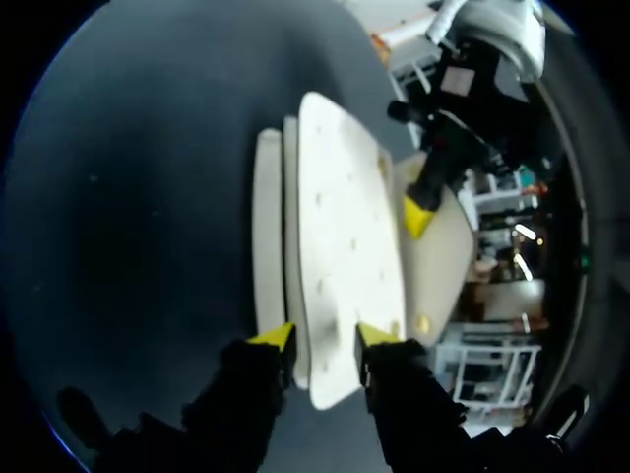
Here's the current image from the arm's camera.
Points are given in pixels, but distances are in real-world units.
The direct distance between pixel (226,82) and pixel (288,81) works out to 79 mm.
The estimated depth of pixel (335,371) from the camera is 116 mm.
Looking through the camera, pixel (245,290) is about 136 mm away.
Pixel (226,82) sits 128 mm from the camera.
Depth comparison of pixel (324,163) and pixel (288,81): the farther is pixel (288,81).
